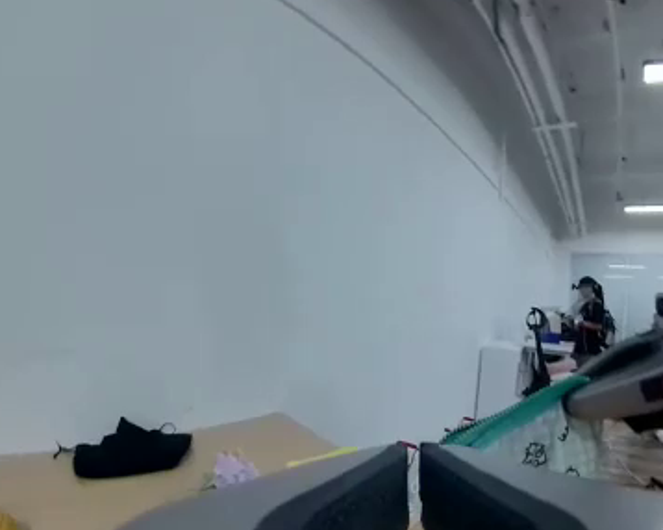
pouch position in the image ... 525,416
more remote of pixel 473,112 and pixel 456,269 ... pixel 473,112
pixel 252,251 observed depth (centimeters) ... 83
